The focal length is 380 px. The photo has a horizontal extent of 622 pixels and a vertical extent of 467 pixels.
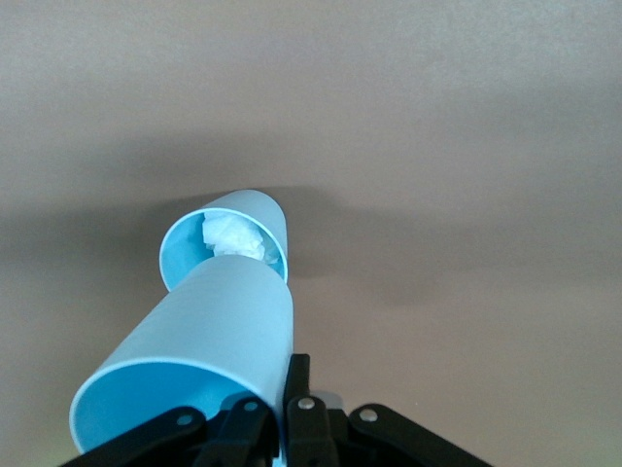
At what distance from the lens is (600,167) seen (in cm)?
26.7

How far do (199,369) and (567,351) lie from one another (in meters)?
0.314

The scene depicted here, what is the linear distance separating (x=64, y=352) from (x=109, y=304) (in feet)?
0.250

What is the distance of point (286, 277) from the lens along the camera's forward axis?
0.701 feet

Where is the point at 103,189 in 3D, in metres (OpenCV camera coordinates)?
(-0.161, -0.035, 0.286)

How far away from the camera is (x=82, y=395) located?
0.123 meters

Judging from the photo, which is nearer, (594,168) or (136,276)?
(594,168)

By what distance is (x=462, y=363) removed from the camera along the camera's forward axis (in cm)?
33.4

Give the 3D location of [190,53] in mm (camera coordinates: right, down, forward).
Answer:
(-82, -122, 250)

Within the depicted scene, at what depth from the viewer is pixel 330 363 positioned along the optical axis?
0.340 metres

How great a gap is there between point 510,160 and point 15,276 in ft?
1.340

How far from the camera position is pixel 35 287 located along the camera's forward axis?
32.0 cm

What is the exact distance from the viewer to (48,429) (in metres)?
0.383

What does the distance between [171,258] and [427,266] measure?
193 mm

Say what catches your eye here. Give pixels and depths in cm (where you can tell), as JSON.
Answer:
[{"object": "held blue cup", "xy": [195, 366]}, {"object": "standing blue cup", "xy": [225, 245], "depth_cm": 22.3}]

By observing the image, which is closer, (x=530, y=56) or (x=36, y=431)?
(x=530, y=56)

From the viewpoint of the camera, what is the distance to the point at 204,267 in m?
0.168

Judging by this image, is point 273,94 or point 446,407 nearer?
point 273,94
